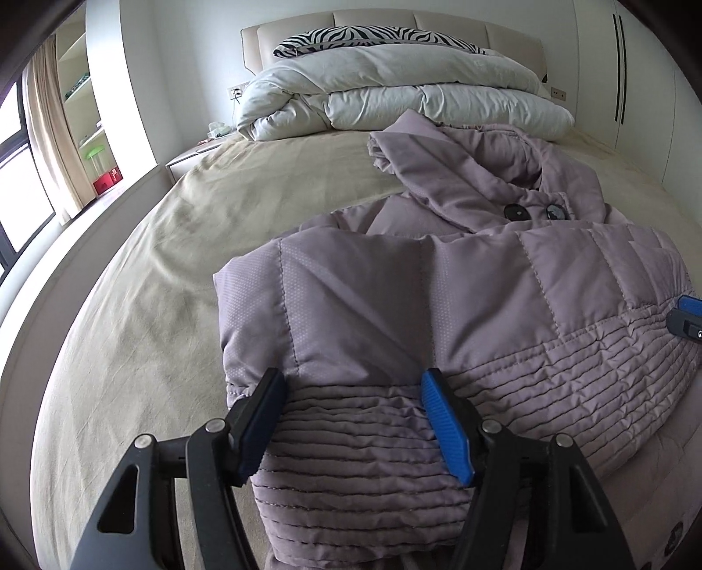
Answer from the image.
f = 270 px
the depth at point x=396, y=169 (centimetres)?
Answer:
The camera is 20.0 centimetres from point x=396, y=169.
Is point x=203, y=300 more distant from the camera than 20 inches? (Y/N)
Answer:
N
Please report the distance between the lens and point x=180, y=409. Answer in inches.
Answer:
Somewhere near 4.8 inches.
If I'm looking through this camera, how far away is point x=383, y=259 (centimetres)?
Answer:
Close to 11.7 centimetres.
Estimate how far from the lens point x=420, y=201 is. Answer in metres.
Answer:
Depth: 0.204 metres.
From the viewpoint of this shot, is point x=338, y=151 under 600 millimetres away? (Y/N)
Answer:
Y
